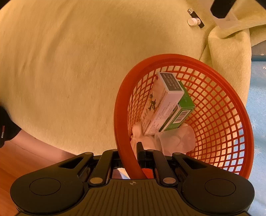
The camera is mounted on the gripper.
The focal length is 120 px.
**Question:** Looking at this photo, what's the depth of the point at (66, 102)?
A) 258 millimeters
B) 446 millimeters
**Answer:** A

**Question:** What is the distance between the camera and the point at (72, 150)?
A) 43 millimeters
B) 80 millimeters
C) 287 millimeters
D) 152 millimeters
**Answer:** C

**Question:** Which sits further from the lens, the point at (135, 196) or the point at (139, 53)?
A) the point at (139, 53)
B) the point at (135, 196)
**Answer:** A

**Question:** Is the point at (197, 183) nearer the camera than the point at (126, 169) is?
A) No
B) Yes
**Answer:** B

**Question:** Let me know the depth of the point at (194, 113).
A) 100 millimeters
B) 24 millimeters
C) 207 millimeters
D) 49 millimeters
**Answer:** C

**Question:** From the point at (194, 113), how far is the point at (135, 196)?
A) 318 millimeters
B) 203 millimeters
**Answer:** B

